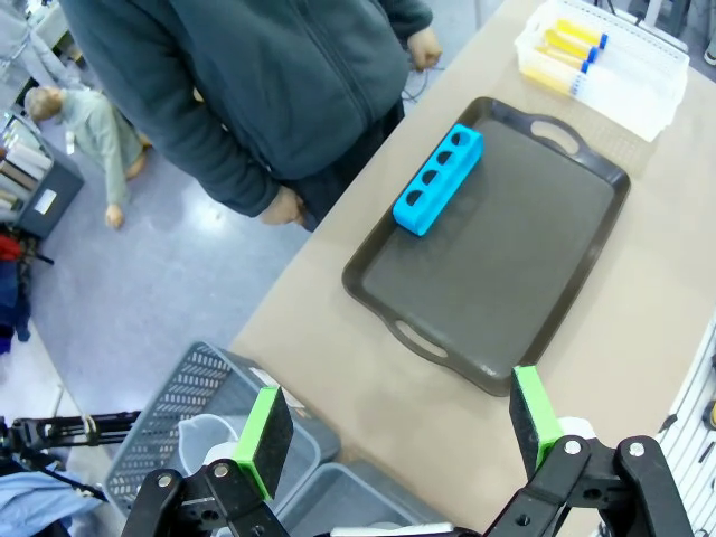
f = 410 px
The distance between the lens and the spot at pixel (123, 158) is 1916 mm.
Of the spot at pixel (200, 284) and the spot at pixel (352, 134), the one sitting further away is the spot at pixel (200, 284).
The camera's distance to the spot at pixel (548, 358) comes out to 499 mm.
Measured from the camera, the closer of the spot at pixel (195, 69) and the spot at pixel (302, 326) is the spot at pixel (195, 69).
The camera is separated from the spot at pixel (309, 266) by 614 mm.
